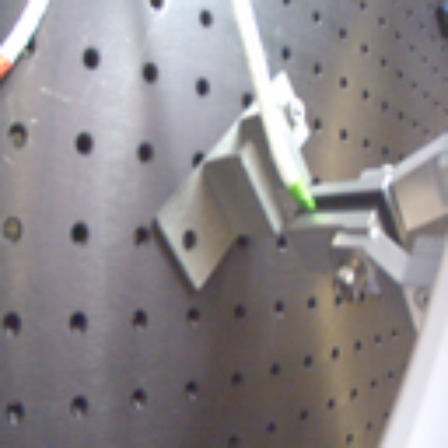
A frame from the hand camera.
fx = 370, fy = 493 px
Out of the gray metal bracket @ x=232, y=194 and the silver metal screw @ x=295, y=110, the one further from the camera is the silver metal screw.
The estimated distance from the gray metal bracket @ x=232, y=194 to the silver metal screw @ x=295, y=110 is 2.2 inches.
